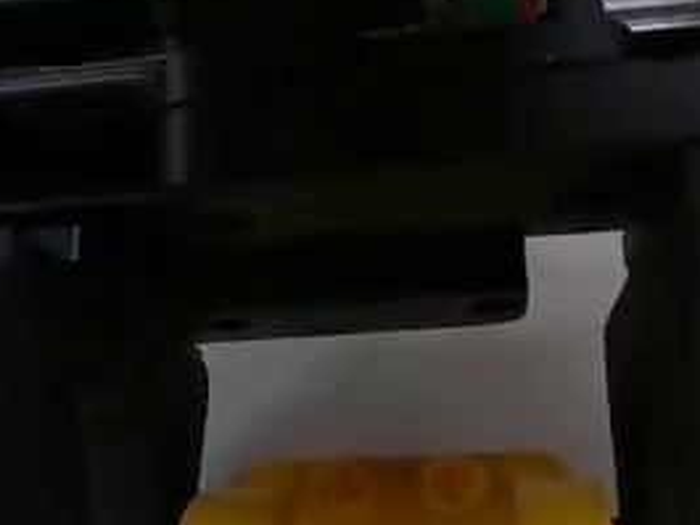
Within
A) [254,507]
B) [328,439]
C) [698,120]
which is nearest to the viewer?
[698,120]

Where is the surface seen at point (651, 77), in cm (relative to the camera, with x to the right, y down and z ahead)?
(2.7, -1.7, 9.5)

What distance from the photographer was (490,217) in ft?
0.387

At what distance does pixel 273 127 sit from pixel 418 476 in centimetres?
5.3

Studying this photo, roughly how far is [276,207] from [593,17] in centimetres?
3.7

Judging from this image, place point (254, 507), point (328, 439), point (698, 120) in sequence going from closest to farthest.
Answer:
1. point (698, 120)
2. point (254, 507)
3. point (328, 439)

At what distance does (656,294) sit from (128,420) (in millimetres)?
61

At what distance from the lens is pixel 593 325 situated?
0.182 m

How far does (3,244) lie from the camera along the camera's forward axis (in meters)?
0.102

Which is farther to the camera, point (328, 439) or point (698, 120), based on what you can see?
point (328, 439)

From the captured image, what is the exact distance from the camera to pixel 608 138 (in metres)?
0.095

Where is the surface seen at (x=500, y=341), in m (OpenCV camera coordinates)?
(0.027, 0.014, 0.182)

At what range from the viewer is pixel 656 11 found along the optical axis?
10.9cm

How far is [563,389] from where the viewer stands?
17.3cm

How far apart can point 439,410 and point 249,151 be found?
0.083m

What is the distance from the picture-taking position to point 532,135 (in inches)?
3.81

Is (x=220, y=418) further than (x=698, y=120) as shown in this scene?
Yes

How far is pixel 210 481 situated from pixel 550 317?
66 millimetres

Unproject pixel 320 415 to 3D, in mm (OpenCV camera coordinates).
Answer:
(-5, 26, 176)

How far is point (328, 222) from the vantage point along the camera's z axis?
12.0 centimetres

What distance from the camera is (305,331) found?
0.503 feet

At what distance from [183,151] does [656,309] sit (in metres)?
0.050
